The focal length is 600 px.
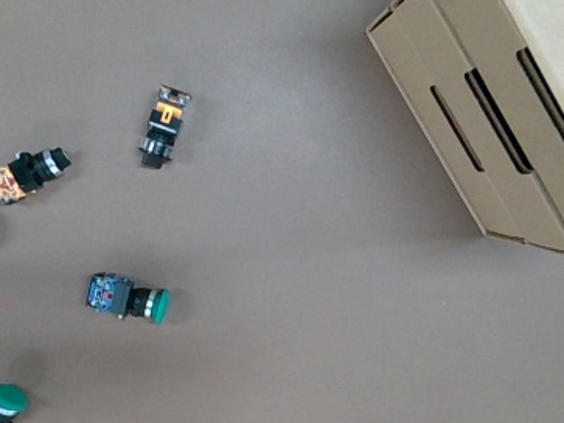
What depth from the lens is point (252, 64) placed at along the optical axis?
0.61 metres

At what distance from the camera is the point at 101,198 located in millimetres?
604

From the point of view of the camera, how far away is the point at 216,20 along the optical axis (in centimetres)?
60.5

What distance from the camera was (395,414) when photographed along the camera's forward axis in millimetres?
652

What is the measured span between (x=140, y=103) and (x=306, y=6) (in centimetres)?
18.9

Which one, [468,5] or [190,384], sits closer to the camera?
[468,5]

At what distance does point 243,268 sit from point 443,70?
10.51 inches

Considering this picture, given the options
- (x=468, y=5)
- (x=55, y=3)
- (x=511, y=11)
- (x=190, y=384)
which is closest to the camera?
(x=511, y=11)

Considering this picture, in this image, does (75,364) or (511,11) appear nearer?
(511,11)

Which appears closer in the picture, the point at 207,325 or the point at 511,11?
the point at 511,11

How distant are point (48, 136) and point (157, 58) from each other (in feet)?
0.44

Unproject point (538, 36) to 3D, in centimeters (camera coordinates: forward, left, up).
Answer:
(37.8, -15.0, 10.2)

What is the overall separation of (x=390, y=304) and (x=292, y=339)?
0.11 meters

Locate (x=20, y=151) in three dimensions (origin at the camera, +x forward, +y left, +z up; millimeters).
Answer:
(592, 264, 61)

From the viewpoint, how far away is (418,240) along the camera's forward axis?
64.1 cm

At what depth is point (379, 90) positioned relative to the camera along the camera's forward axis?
0.63 m

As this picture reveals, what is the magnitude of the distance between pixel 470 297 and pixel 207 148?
31.8cm

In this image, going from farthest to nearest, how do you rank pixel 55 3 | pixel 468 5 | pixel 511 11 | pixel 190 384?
pixel 190 384
pixel 55 3
pixel 468 5
pixel 511 11

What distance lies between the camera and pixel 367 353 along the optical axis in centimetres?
64.4

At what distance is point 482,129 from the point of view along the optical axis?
0.51m

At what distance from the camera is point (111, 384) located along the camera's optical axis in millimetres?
617

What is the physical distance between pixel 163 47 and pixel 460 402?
48.6cm

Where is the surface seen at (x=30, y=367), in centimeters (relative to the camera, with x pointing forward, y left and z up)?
(60.7, 26.8, -16.6)
